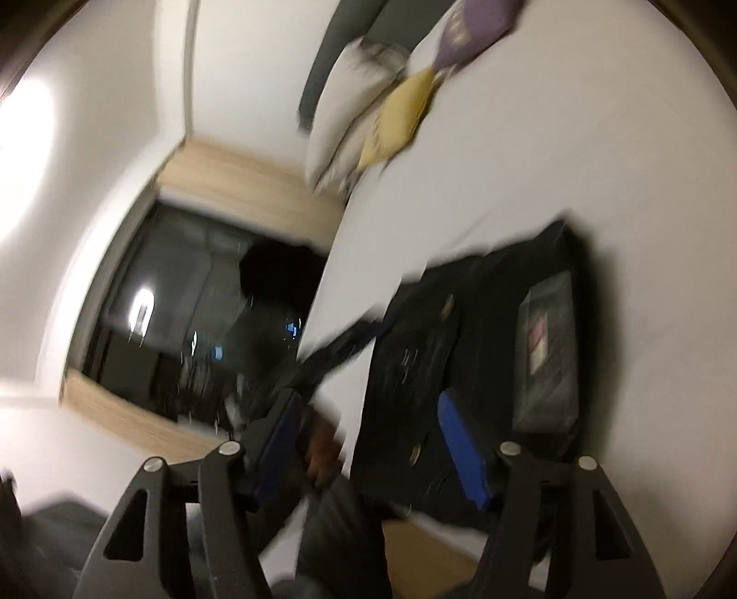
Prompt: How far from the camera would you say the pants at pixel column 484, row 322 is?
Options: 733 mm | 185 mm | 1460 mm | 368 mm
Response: 185 mm

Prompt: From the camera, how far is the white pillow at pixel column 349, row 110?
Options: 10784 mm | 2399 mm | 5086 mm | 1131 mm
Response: 1131 mm

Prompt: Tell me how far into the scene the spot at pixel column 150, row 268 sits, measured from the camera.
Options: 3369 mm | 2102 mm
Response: 2102 mm

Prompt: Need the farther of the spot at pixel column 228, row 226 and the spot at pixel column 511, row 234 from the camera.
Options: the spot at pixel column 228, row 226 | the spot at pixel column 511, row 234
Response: the spot at pixel column 228, row 226

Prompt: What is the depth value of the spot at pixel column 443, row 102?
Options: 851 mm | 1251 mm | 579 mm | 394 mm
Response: 579 mm

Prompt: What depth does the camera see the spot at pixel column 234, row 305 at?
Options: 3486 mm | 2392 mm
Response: 2392 mm

